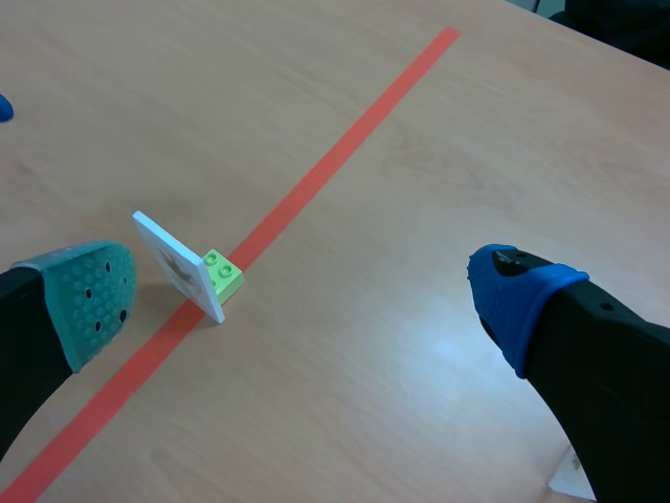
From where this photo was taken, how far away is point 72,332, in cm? Approximately 8.9 centimetres.
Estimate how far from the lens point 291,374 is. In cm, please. Approximately 30.5 centimetres.
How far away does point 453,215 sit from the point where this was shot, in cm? Roughly 37.5 centimetres from the viewpoint.
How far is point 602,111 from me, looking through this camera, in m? 0.446 metres or so.
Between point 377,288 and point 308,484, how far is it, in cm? Around 15.1 centimetres.
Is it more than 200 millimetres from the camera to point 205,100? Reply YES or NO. YES
